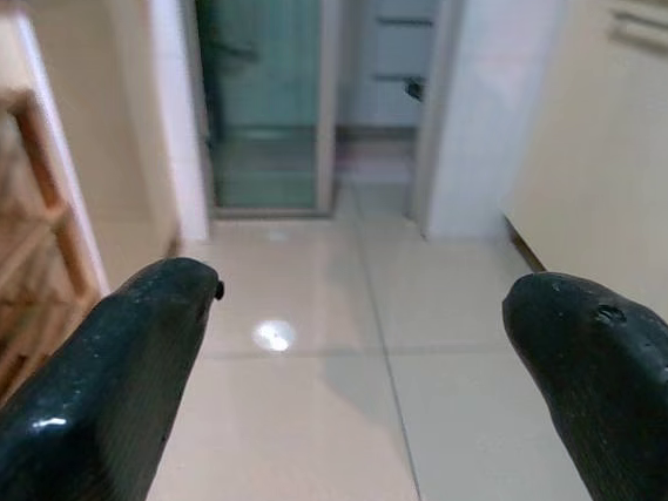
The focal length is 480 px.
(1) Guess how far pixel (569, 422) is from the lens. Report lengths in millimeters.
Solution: 83
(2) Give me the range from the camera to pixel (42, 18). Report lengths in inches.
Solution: 25.1
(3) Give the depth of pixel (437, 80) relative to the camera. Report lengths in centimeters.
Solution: 125.1
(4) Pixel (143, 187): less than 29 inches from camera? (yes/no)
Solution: no
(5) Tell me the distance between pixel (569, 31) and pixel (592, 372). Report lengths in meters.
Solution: 1.222
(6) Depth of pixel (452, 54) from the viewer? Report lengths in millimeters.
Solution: 1171
